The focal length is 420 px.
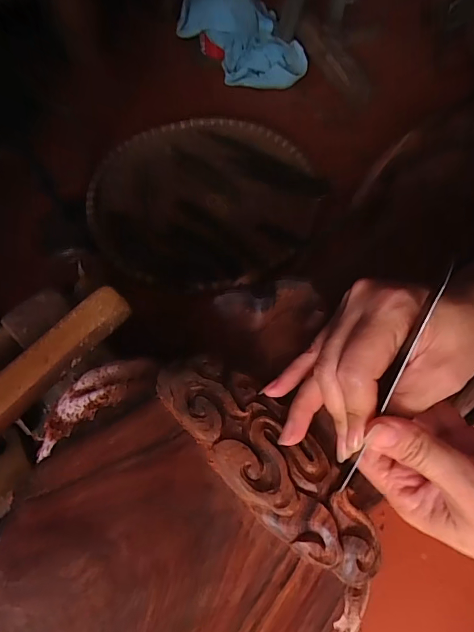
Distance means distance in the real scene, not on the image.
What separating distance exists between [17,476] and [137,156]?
1.666ft

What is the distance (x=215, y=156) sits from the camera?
699 millimetres

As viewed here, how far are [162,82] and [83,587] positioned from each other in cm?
108.1

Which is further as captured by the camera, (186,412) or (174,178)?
(174,178)

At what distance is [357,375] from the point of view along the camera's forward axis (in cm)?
19.7

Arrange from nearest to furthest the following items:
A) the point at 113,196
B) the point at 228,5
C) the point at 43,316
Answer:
the point at 43,316 < the point at 113,196 < the point at 228,5

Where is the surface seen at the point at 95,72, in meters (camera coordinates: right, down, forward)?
(-0.347, -0.598, 1.034)

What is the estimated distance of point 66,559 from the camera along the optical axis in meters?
0.204

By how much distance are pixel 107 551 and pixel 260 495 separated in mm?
80

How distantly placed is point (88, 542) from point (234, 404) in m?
0.101

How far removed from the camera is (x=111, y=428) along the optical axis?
0.234 m

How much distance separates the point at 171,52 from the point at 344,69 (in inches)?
15.19

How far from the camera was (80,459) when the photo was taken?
0.737ft

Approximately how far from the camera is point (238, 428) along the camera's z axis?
0.778 ft

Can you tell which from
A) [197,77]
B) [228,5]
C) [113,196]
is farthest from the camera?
[197,77]

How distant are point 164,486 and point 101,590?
2.09 inches

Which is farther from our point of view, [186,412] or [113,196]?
[113,196]

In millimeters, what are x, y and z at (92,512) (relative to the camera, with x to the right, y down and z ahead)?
(-73, 100, 213)

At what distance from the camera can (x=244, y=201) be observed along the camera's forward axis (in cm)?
64.5

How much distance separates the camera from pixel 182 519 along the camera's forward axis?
219 mm

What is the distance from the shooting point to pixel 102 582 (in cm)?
20.1

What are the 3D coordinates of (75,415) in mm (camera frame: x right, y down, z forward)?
(-131, 81, 340)
